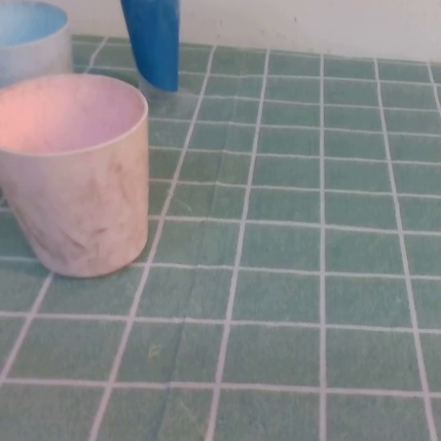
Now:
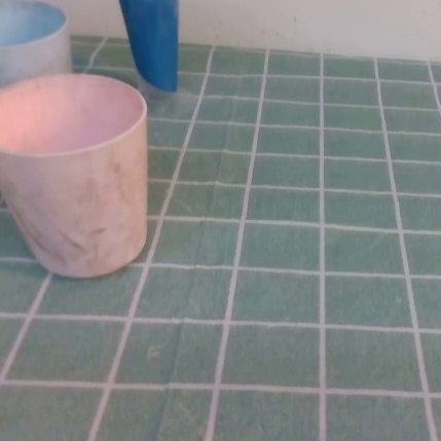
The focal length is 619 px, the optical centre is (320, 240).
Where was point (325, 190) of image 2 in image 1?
[325, 191]
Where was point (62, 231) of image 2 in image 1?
[63, 231]
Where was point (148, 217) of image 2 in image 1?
[149, 217]
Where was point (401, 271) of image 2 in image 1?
[401, 272]
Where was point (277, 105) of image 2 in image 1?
[277, 105]
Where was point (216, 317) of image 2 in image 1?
[216, 316]
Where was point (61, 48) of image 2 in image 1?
[62, 48]
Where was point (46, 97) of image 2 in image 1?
[48, 96]
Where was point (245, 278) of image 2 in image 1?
[245, 278]
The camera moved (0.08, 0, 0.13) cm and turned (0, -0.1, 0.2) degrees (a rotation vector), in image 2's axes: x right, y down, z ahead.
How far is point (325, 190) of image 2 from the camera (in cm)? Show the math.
Same point in image 1: (325, 191)
Lens distortion: small
With the camera's turn undone = (325, 191) rotated by (0, 0.1, -0.2) degrees = (326, 191)
Parallax in x = 326 - 325 = 1 px, too small to triangulate
Depth ≈ 38.8 cm
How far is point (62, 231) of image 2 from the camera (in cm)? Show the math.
Same point in image 1: (63, 231)
Lens distortion: small
With the camera's turn undone = (63, 231) rotated by (0, 0.1, -0.2) degrees = (64, 232)
Parallax in x = 64 - 62 = 2 px, too small to triangulate
Depth ≈ 28.0 cm
